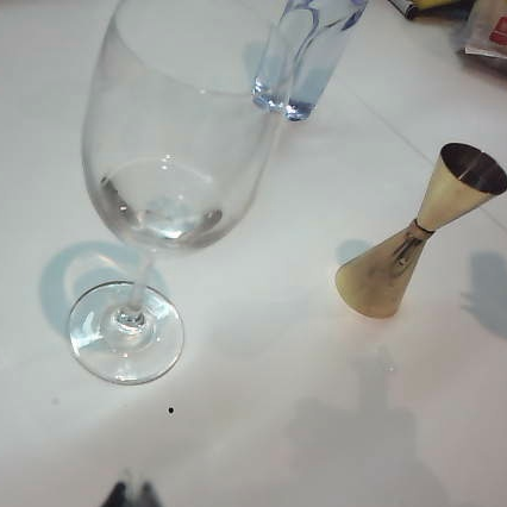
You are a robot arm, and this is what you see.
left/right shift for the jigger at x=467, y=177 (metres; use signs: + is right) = +0.17
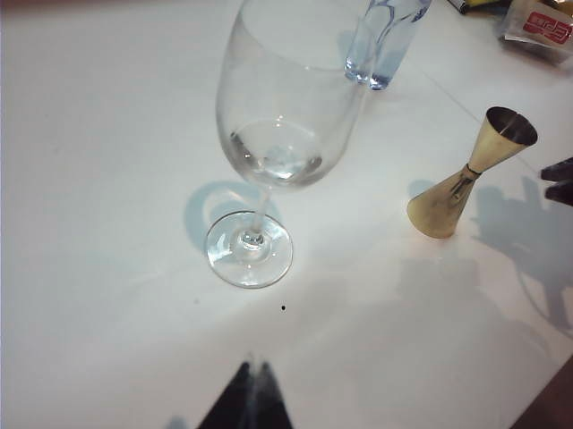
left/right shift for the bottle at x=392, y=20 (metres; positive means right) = +0.11
